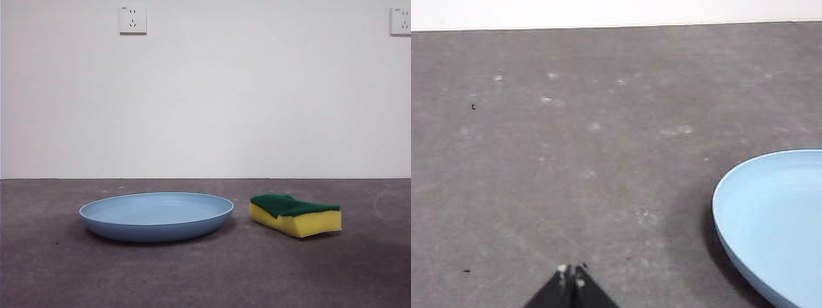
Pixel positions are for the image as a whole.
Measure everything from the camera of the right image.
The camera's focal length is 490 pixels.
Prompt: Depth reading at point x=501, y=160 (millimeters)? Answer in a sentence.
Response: Relative to the camera, point x=501, y=160 sits at a depth of 415 millimeters.

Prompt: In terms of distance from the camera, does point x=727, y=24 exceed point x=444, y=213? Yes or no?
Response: Yes

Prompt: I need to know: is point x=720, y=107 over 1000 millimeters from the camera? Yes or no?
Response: No

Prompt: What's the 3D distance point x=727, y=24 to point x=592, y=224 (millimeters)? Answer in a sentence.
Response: Point x=727, y=24 and point x=592, y=224 are 588 millimeters apart.

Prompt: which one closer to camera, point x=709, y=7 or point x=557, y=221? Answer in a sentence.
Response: Between point x=709, y=7 and point x=557, y=221, the one more in the foreground is point x=557, y=221.

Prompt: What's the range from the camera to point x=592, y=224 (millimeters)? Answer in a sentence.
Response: Relative to the camera, point x=592, y=224 sits at a depth of 347 millimeters.

